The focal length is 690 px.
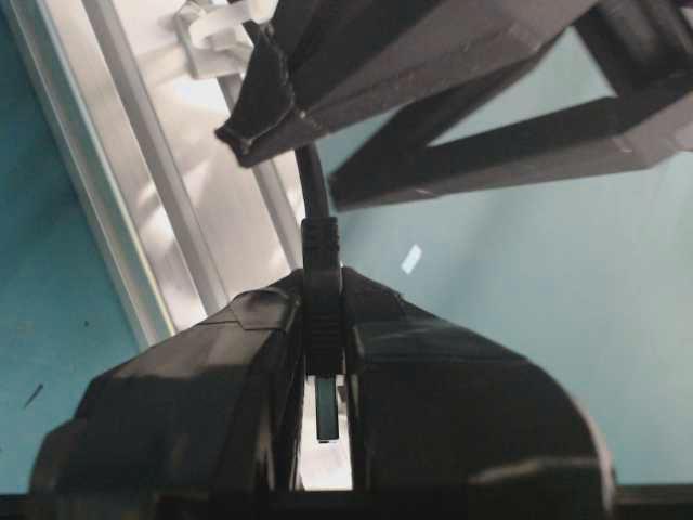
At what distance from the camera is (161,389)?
7.1 centimetres

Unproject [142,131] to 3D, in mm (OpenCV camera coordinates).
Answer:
(-50, -32, 181)

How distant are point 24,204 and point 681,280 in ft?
1.102

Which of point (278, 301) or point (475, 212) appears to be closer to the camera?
point (278, 301)

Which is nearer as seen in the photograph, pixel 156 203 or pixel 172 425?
pixel 172 425

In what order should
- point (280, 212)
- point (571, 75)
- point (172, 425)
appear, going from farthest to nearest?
point (571, 75) > point (280, 212) > point (172, 425)

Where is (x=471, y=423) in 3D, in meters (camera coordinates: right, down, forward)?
(0.013, 0.016, 0.064)

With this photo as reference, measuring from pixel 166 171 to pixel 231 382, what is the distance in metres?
0.122

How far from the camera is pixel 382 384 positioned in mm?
73

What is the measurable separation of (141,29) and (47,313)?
79 mm

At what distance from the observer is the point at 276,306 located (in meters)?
0.116

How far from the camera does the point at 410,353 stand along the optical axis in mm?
81

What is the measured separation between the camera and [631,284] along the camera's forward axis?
347 mm

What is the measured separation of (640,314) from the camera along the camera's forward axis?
1.147ft

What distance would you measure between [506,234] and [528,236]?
1.5cm

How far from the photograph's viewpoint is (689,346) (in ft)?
1.231

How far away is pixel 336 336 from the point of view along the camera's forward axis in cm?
14.1

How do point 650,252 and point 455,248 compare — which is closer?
point 455,248

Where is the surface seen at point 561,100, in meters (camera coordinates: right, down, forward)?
(0.109, -0.074, 0.327)

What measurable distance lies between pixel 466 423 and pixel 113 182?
13.5 cm

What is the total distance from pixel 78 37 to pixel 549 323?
0.225 meters

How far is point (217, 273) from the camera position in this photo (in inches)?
7.45

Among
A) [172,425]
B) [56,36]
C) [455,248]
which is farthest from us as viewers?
[455,248]
